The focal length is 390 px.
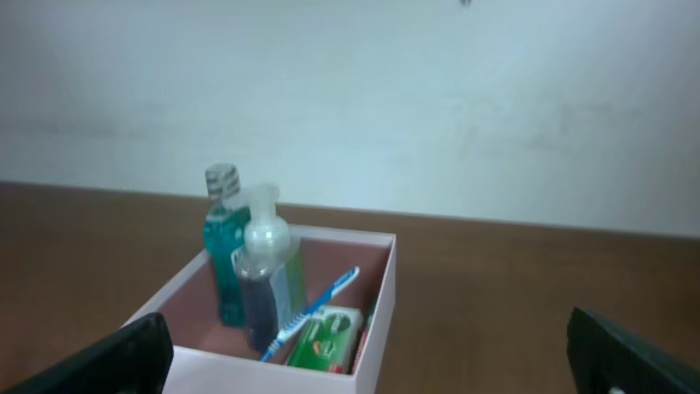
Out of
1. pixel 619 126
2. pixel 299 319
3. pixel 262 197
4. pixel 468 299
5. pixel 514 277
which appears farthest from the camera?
pixel 619 126

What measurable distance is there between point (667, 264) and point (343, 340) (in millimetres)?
458

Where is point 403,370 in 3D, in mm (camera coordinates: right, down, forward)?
(51, 166, 376)

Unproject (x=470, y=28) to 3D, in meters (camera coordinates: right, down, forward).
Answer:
(0.172, -0.240, 0.547)

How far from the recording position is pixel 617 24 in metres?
0.494

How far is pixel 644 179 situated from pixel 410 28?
1.350 ft

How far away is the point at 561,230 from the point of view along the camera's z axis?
23.75 inches

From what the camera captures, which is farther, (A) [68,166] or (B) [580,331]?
(A) [68,166]

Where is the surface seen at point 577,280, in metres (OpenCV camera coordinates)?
(0.288, 0.106, 0.489)

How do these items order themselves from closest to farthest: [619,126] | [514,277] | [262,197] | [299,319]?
[262,197] < [299,319] < [514,277] < [619,126]

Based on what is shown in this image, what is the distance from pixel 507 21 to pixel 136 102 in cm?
65.5

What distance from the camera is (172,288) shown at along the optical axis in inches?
14.64

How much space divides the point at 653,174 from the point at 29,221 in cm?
100.9

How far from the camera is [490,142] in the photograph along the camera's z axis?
0.604 metres

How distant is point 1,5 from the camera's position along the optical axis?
2.359ft

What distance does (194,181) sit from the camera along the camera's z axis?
77.7 centimetres

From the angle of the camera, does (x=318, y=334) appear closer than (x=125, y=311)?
Yes

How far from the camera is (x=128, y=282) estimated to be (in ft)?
1.706

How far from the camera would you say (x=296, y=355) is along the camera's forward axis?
0.367 m

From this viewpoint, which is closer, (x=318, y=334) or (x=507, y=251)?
(x=318, y=334)

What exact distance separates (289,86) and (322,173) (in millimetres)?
159

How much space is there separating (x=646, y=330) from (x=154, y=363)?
0.491m

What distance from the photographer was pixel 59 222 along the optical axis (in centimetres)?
67.8
